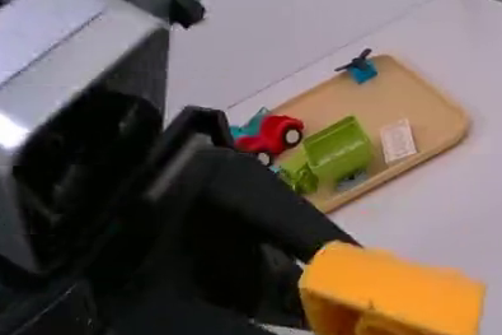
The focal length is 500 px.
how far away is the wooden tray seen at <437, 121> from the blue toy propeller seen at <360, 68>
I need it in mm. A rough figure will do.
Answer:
About 185 mm
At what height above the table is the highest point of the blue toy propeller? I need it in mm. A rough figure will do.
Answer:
About 28 mm
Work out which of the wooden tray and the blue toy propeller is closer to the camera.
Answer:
The wooden tray
